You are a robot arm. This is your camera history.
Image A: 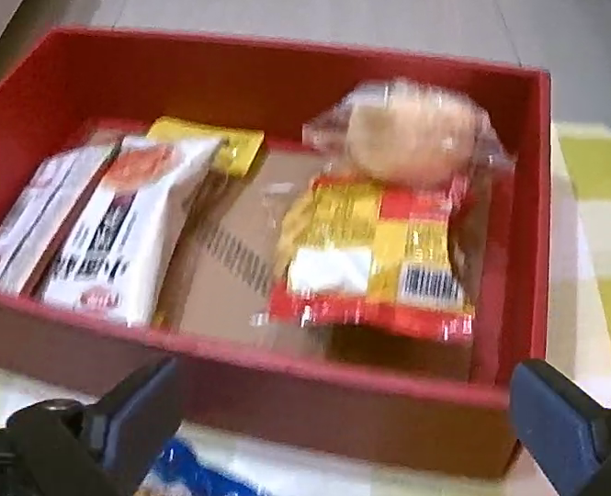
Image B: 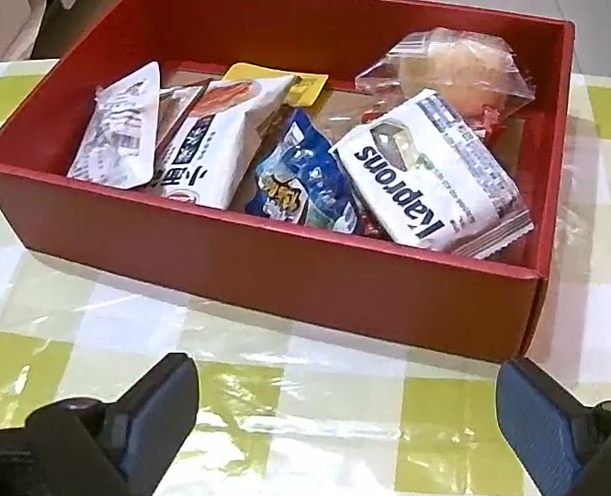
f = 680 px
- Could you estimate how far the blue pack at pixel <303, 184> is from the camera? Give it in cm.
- around 32.5 cm
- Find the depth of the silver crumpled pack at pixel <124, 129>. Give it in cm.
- around 36.8 cm
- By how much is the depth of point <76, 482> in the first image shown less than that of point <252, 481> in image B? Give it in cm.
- 21.3 cm
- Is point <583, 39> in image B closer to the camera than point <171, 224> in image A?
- no
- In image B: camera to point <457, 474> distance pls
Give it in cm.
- around 27.6 cm
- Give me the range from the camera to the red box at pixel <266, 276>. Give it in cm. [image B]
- around 30.9 cm
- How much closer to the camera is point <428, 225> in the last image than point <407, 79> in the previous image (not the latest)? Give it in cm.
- 5.5 cm
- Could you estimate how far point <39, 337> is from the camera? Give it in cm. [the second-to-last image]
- around 25.7 cm
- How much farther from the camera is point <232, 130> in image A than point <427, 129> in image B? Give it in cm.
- 9.7 cm
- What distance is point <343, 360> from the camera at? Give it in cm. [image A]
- around 29.7 cm
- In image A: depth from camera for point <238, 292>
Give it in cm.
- around 32.5 cm
